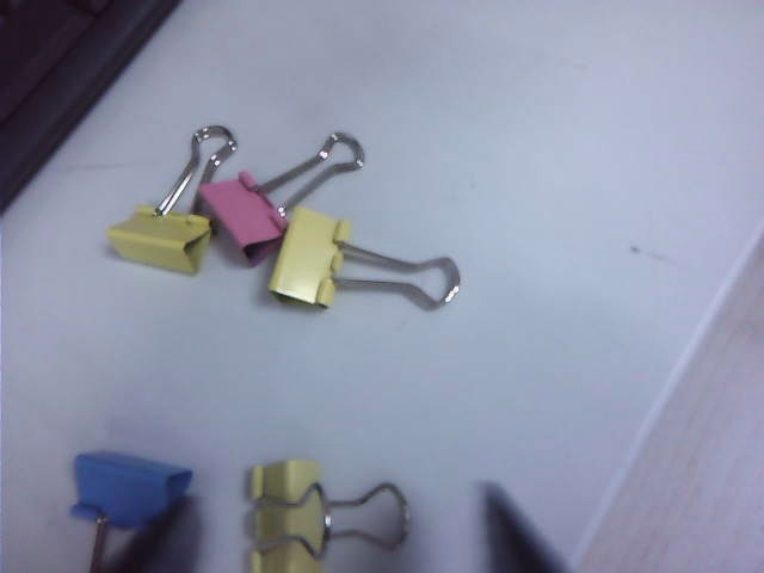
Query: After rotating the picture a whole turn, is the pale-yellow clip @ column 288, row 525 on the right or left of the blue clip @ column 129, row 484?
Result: Right
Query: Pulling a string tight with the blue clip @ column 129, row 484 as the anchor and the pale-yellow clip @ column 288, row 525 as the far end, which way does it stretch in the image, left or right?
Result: Right
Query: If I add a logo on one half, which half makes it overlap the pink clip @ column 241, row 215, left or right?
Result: Left
